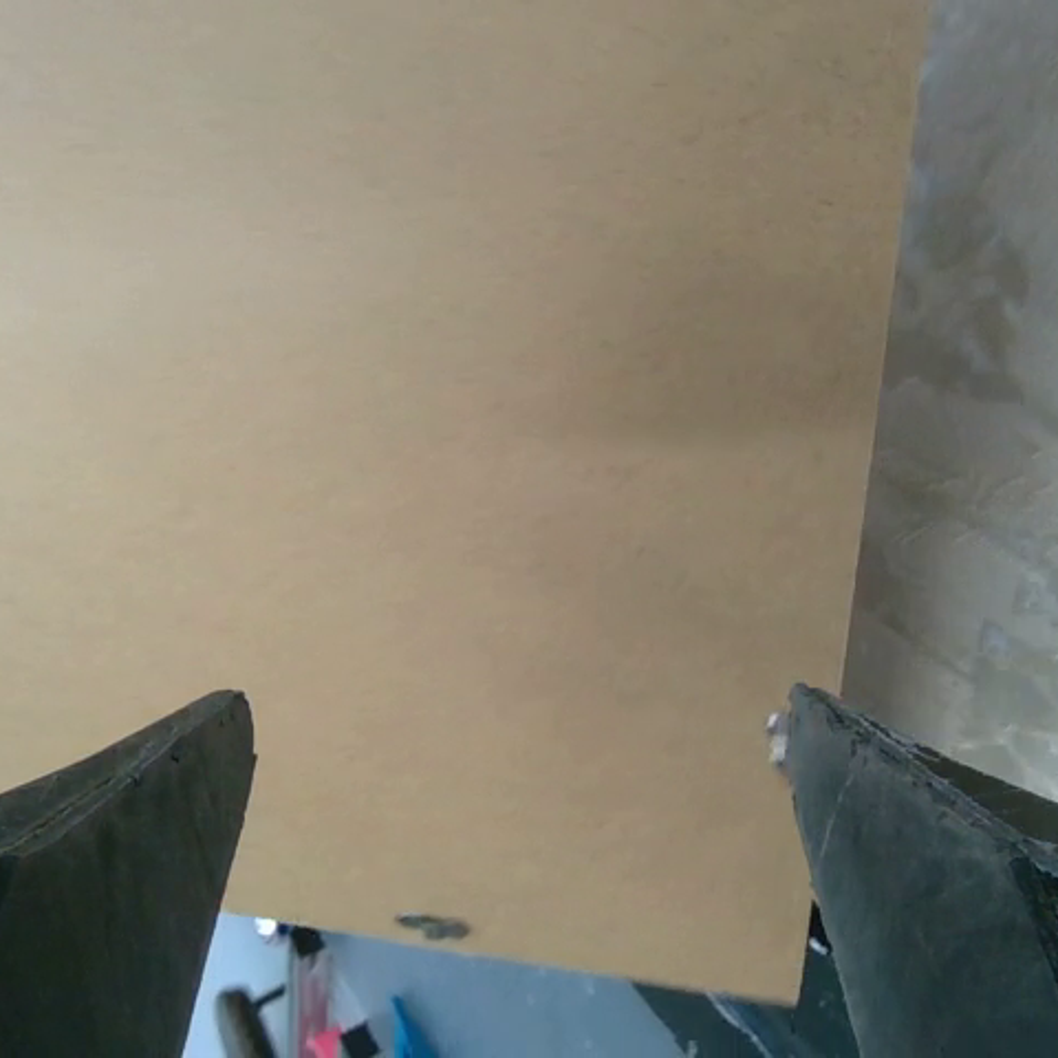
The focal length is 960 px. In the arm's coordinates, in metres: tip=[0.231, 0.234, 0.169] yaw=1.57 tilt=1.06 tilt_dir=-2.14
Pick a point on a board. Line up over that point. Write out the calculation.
Board: at (265, 347)
Where the gripper would land: (1044, 540)
Error right in the picture ≈ -0.081 m
Error up in the picture ≈ 0.048 m
Picture right, in the arm's axes = (cos(yaw), sin(yaw)) = (cos(1.57), sin(1.57)) = (0.001, 1.000)
Picture up, in the arm's axes = (-sin(yaw), cos(yaw)) = (-1.000, 0.001)
Move = error right × picture right + error up × picture up = -0.081 × (0.001, 1.000) + 0.048 × (-1.000, 0.001) = (-0.048, -0.081) m
New position = tip + move = (0.231, 0.234) + (-0.048, -0.081) = (0.183, 0.153) m
Distance to move = √((-0.048)² + (-0.081)²) = 0.094 m
Lined up before moving (within 0.02 m)? 0.094 ≥ 0.02, so no
